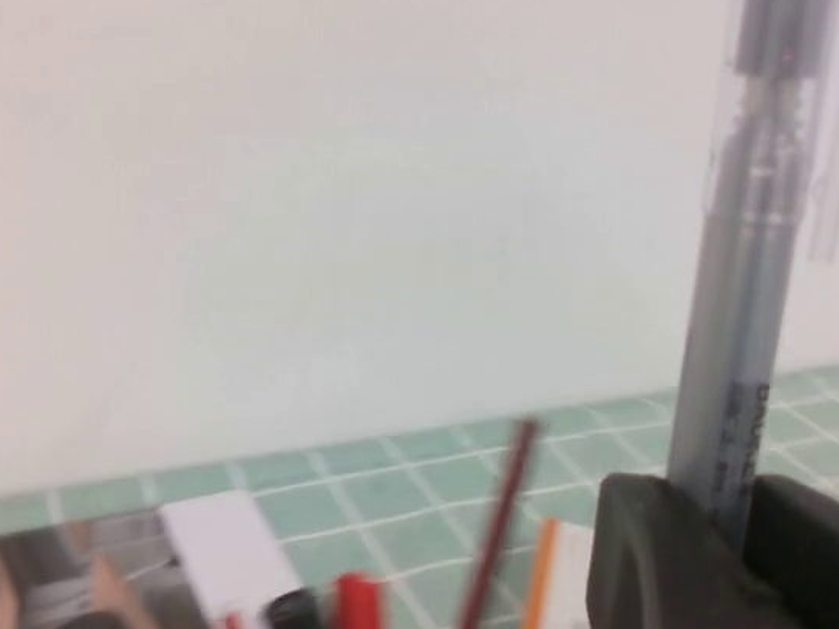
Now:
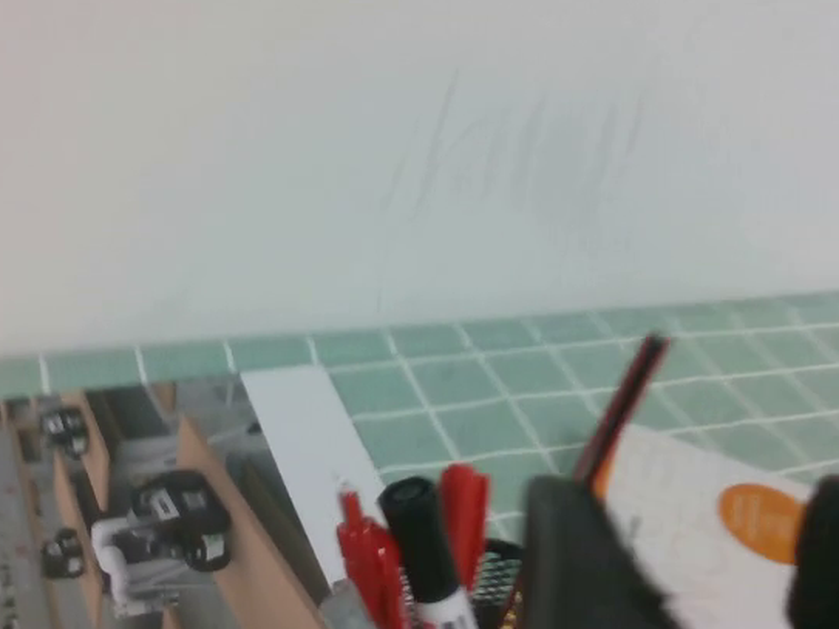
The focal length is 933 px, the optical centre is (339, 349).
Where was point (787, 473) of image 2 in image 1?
hidden
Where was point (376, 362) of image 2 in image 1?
[303, 482]
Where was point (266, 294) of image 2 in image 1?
[183, 420]
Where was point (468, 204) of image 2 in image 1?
[381, 315]
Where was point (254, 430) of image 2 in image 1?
[175, 562]
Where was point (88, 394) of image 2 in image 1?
out of view
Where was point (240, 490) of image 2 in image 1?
[159, 628]
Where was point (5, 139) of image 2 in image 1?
out of view
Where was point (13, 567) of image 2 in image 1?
out of view
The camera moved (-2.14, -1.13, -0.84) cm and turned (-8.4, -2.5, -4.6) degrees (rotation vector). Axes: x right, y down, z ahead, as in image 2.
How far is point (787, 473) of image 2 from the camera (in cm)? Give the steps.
Same point in image 1: hidden, so can't triangulate
Depth ~ 50.6 cm
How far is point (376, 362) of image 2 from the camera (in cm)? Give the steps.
Same point in image 1: (303, 482)
Lens distortion: small
Corrected for the turn = (303, 482) rotated by (8.4, 2.5, 4.6) degrees = (339, 343)
Parallax in x = 339 - 376 = -37 px
Pixels from centre = 339 - 339 = 0 px
Depth = (focal length * move right - pixels from centre * move ahead) / parallax = (933 * (-2.14) - 0 * (-0.84)) / (-37) = (-1996.62 - 0) / (-37) = -1996.62 / (-37) = 54.0 cm
